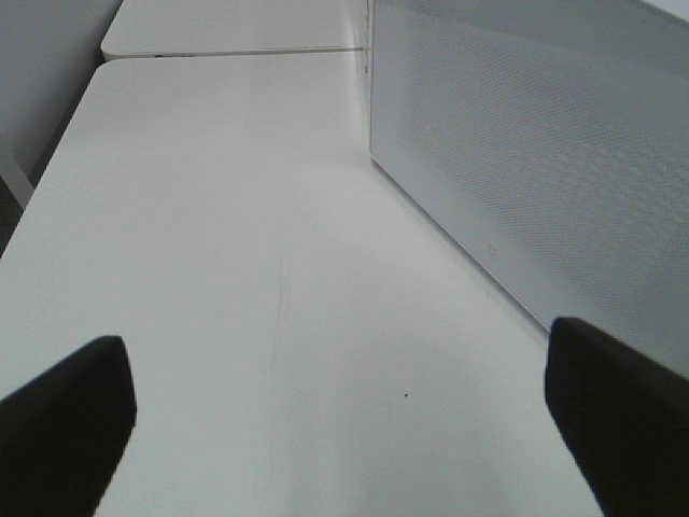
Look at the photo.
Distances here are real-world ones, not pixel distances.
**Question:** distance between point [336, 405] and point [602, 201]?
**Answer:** 21.2 cm

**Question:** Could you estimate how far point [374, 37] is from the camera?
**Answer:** 44.0 cm

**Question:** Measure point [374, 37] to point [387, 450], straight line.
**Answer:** 31.7 cm

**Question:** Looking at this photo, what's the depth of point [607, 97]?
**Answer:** 27.2 cm

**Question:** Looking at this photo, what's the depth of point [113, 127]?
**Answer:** 59.2 cm

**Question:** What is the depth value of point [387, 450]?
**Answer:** 34.4 cm

